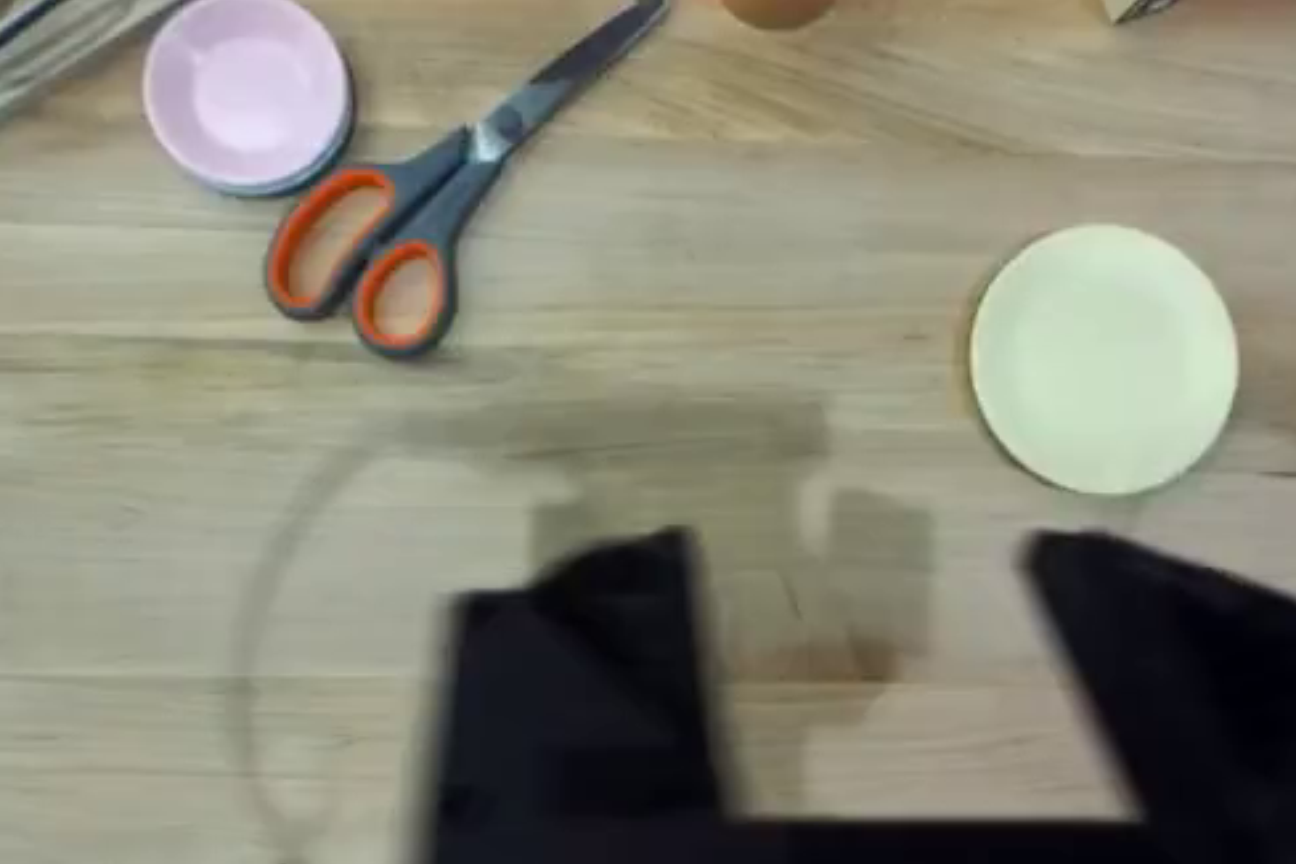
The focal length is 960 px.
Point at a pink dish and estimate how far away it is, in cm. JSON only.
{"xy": [245, 72], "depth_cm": 39.5}
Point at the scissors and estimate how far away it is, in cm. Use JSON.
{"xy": [433, 189], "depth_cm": 39.6}
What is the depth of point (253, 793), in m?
0.389
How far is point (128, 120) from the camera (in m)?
0.402
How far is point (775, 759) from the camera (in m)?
0.401
